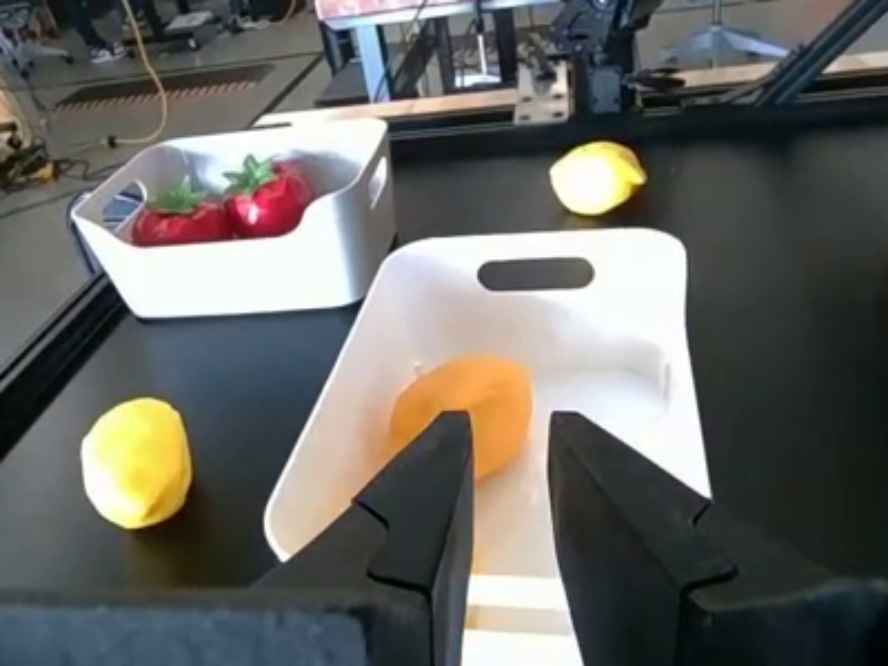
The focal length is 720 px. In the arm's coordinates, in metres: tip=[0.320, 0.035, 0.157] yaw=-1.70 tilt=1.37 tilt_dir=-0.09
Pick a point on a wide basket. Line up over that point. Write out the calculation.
Wide basket: at (613, 407)
Going straight down, the gripper lands: below the image
Offset right in the image ≈ 0.044 m
Offset up in the image ≈ 0.196 m
Image right, in the arm's axes = (cos(yaw), sin(yaw)) = (cos(-1.70), sin(-1.70)) = (-0.129, -0.992)
Image up, in the arm's axes = (-sin(yaw), cos(yaw)) = (0.992, -0.129)
Move = offset right * image right + offset up * image up = 0.044 * (-0.129, -0.992) + 0.196 * (0.992, -0.129) = (0.189, -0.069) m
Target = tip + move = (0.320, 0.035) + (0.189, -0.069) = (0.509, -0.034) m
Length of the move = sqrt(0.189^2 + (-0.069)^2) = 0.201 m
Lined up before moving (within 0.02 m)? 0.201 >= 0.02, so no
